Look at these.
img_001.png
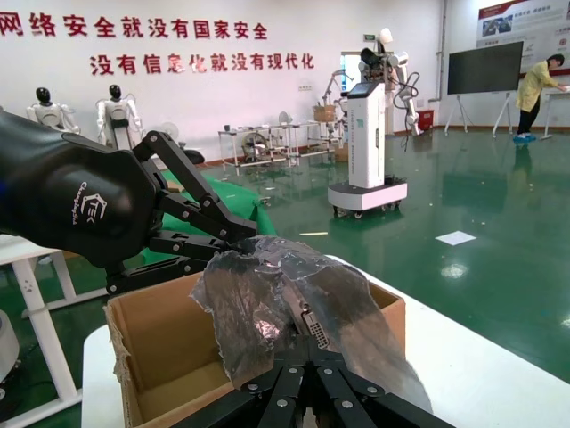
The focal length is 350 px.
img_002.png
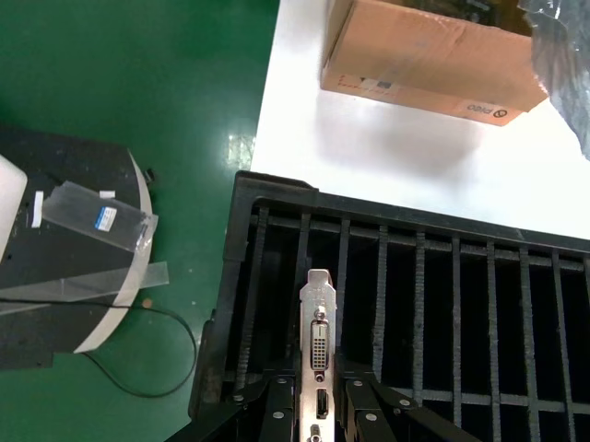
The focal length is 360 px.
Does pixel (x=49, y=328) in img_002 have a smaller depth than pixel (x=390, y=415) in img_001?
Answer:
No.
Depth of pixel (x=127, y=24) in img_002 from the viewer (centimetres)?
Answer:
127.2 centimeters.
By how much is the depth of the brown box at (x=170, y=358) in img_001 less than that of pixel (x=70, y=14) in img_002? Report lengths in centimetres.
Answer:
70.0 centimeters.
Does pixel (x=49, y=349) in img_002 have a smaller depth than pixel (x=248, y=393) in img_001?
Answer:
No.
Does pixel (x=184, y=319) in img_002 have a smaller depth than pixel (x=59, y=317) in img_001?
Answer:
Yes.
